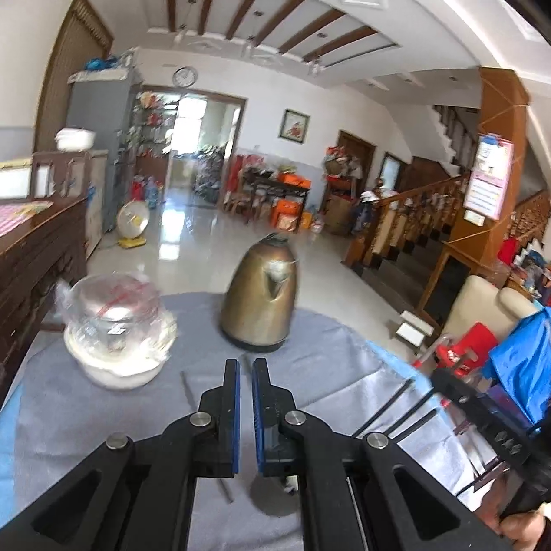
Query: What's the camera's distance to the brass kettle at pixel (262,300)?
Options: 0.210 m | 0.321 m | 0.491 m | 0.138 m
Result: 0.491 m
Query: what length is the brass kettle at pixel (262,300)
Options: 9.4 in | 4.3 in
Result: 9.4 in
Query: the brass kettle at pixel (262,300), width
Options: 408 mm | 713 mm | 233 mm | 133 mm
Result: 133 mm
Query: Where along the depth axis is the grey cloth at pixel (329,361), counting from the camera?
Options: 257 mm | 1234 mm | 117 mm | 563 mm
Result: 563 mm
